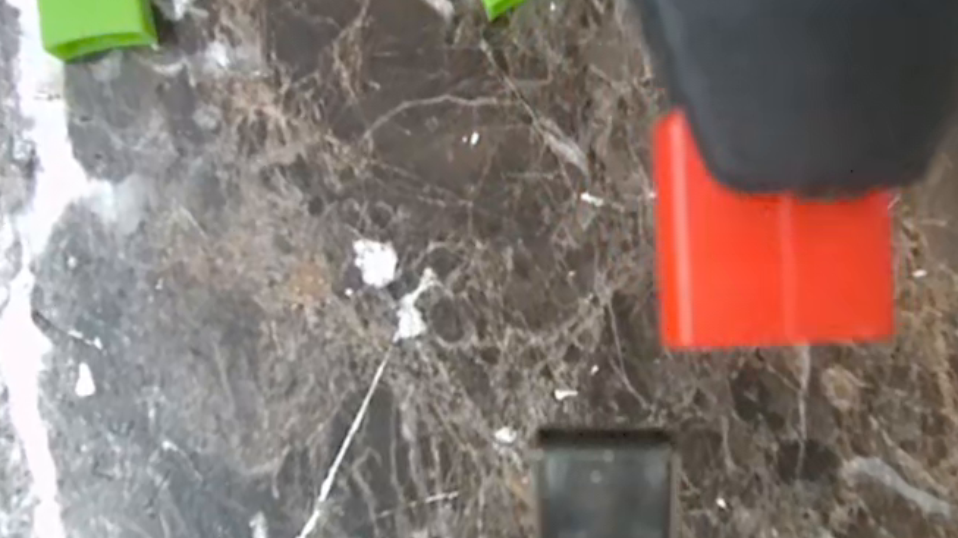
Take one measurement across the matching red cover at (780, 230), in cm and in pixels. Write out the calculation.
True size ≈ 1.7 cm
Endpoints: (656, 230), (892, 230)
Size in the image = 892 − 656 = 236 px
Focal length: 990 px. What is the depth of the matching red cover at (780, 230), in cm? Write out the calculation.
Depth = focal length × true size ÷ size in the image = 990 × 1.7 ÷ 236 = 7.1 cm
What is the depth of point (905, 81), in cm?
6.4
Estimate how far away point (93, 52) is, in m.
0.192
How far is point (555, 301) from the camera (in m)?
0.198
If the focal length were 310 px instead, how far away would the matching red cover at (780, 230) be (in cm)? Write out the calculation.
Depth = focal length × true size ÷ size in the image = 310 × 1.7 ÷ 236 = 2.2 cm
